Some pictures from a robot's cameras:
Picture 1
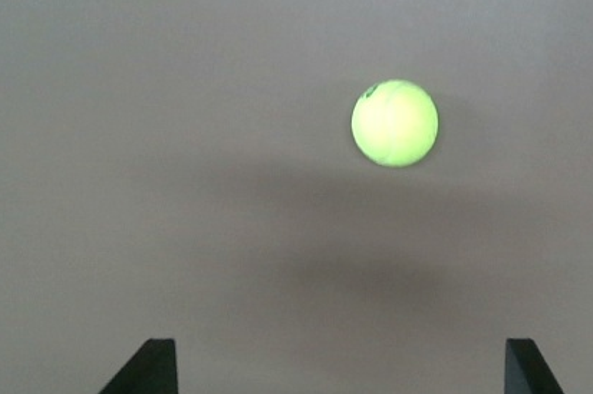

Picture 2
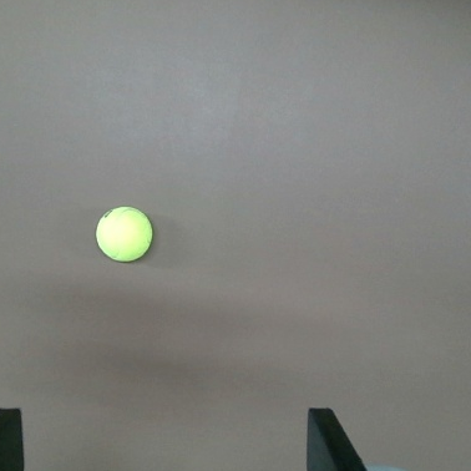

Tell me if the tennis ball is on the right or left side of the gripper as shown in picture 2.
left
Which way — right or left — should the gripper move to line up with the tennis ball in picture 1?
right
